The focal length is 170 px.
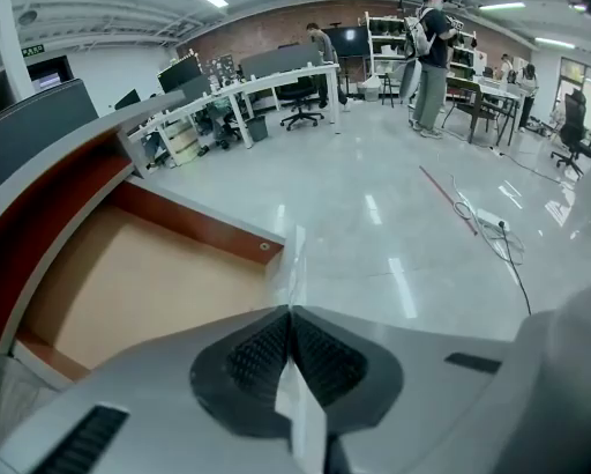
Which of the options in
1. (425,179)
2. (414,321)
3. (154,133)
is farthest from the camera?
(154,133)

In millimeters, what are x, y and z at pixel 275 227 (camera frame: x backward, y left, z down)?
(-1045, 122, -58)

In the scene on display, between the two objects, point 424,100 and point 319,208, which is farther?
point 424,100

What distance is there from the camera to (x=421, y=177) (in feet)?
3.59

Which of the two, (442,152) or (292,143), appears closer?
(442,152)

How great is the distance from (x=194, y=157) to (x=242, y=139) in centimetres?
83.3

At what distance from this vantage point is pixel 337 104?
1613 mm

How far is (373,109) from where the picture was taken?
98.06 inches

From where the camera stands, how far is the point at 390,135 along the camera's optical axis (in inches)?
64.53

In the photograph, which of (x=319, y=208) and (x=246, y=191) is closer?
(x=319, y=208)

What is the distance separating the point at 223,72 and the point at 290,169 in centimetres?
155.1

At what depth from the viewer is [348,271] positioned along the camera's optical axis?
0.78 meters

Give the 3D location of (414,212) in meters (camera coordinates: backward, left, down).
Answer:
(-0.909, -0.703, -0.132)

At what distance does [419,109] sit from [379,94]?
8.262 ft

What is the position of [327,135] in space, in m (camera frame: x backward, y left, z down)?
(-1.878, -0.396, -1.212)

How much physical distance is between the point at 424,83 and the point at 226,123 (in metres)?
2.56

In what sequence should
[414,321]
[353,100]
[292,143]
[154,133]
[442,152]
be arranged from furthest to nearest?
[353,100], [154,133], [292,143], [442,152], [414,321]

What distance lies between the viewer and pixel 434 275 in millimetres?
667

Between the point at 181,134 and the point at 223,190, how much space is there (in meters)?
1.53

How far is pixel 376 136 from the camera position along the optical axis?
5.438ft

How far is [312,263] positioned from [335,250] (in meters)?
0.13

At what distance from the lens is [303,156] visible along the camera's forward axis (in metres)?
1.61

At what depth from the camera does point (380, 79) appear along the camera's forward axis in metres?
2.71
